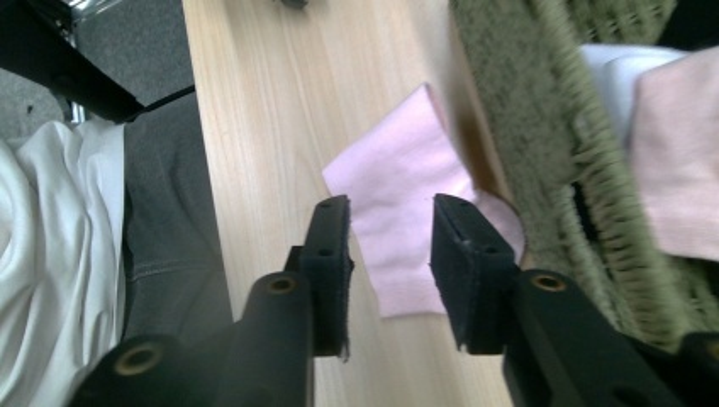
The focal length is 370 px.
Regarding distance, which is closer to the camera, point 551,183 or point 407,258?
point 551,183

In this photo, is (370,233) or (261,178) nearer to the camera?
(370,233)

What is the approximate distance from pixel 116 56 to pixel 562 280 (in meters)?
1.494

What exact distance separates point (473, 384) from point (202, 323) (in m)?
0.250

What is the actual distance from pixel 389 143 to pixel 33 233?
30.2 cm

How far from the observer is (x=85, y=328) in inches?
12.39

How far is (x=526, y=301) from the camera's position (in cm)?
6.6

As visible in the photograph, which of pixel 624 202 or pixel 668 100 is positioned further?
pixel 668 100

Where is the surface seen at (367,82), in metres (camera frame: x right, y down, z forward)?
(0.006, -0.082, 0.250)

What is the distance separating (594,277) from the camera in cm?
13.5

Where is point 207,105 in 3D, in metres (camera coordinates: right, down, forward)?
(-0.116, -0.074, 0.282)

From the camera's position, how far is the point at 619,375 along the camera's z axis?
0.050 m

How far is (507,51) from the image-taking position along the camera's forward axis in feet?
0.493

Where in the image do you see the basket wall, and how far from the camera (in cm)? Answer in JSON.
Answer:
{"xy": [543, 170], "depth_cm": 14.8}

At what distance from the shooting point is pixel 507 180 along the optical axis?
0.702ft

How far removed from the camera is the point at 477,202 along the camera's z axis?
8.62 inches

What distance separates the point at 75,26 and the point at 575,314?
5.609 ft

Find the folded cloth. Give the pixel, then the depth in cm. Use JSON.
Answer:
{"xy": [407, 211], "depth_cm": 23.1}

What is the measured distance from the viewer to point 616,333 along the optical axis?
0.058m
